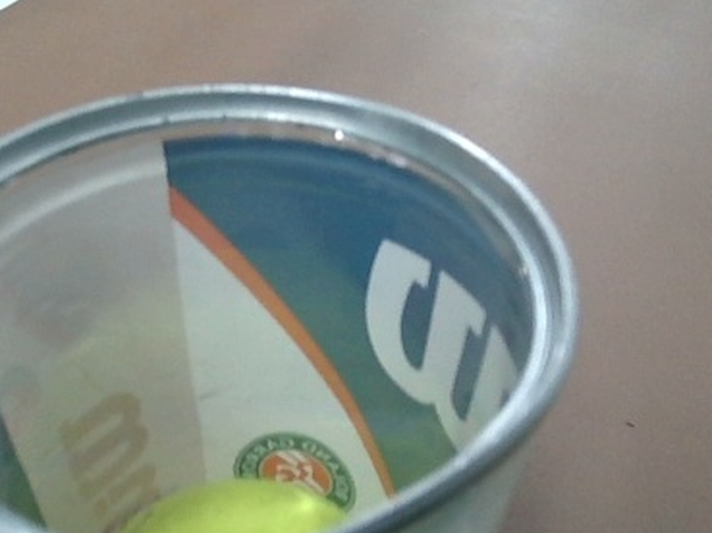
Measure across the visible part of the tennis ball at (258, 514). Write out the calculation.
True span ≈ 5.5 cm
Edge pixels: (133, 520), (343, 511)
Span in pixels = √((343 − 133)² + (520 − 511)²) = 210 px
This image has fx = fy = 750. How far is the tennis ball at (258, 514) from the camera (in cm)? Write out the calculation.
Distance = focal length × true span ÷ span in pixels = 750 × 5.5 ÷ 210 = 19.6 cm
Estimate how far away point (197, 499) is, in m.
0.20
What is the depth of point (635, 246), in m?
0.43
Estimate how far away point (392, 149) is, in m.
0.15
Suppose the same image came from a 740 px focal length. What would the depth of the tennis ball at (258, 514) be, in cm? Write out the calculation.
Distance = focal length × true span ÷ span in pixels = 740 × 5.5 ÷ 210 = 19.4 cm
